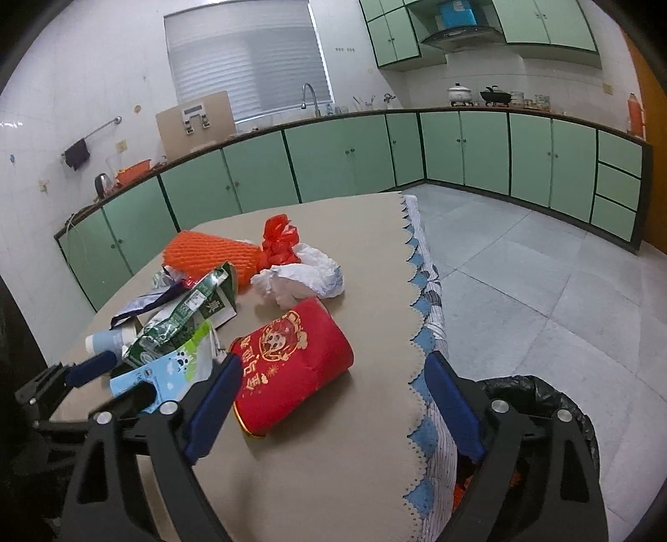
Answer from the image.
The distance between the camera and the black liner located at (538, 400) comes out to 27.5 centimeters.
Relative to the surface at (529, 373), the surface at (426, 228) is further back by 92.5 centimeters.
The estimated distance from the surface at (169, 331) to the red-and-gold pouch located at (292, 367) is 12.7 centimeters.
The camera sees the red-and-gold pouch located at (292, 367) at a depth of 13.4 centimeters.
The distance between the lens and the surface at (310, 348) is 13.6 centimeters.
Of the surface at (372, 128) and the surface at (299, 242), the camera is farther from the surface at (372, 128).
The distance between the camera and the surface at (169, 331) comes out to 18.3 centimeters.
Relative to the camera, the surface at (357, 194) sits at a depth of 198.7 centimeters.
